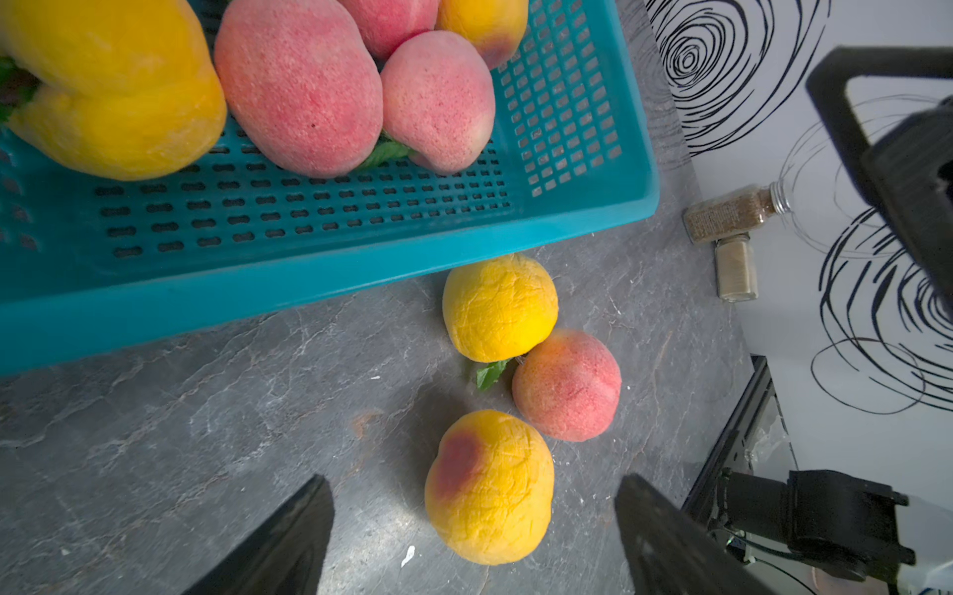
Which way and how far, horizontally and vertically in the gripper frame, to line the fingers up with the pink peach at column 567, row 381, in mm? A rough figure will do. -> right: 64 mm / down: 59 mm
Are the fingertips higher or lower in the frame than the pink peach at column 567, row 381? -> lower
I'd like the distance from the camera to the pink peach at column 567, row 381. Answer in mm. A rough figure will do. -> 225 mm
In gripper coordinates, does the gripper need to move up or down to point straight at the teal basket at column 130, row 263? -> up
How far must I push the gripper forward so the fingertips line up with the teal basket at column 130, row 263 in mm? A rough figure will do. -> 81 mm
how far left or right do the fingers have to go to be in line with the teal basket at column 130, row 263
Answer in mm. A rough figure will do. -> left: 157 mm
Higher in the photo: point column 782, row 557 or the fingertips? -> the fingertips
